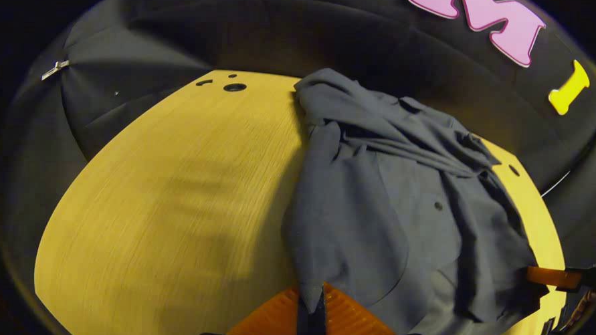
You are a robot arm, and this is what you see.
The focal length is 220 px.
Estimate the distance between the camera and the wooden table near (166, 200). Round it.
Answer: 21 cm
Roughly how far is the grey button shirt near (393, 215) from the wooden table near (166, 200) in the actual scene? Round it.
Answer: 25 cm
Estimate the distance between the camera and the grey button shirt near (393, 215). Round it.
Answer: 21 cm
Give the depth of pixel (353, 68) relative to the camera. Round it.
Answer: 47 cm
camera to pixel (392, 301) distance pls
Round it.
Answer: 14 cm
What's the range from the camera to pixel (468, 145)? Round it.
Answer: 33 cm
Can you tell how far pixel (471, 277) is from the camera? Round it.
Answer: 16 cm
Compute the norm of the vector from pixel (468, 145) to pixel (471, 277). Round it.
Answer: 30 cm
